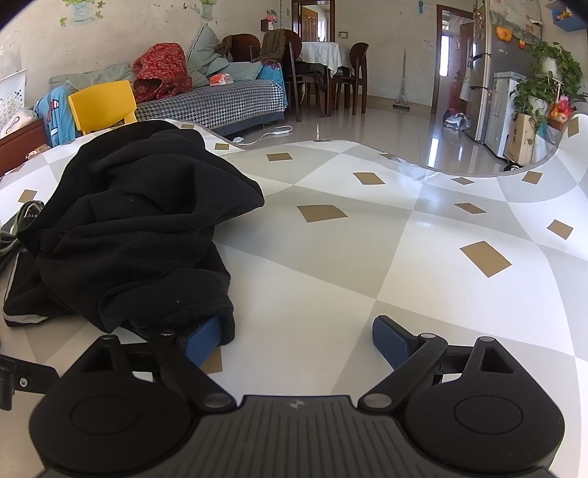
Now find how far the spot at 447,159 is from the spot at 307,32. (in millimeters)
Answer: My estimate is 3695 millimeters.
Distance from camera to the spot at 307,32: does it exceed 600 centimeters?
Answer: No.
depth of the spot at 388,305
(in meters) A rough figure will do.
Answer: 0.18 meters.
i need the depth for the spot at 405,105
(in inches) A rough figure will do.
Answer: Roughly 145 inches.
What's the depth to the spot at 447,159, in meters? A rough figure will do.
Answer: Its depth is about 1.62 meters.
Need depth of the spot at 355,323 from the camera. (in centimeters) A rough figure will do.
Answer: Looks like 17 centimeters.
